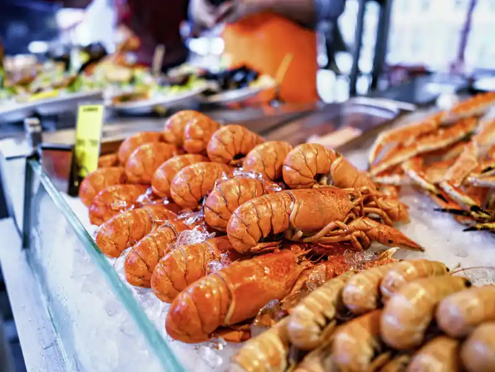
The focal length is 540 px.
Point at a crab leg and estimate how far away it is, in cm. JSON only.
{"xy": [427, 144], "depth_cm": 87.0}
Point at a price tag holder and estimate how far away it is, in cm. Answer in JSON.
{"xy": [88, 137], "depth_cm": 82.3}
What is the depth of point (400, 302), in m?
0.446
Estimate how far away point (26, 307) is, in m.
0.746
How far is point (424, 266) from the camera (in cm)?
49.0
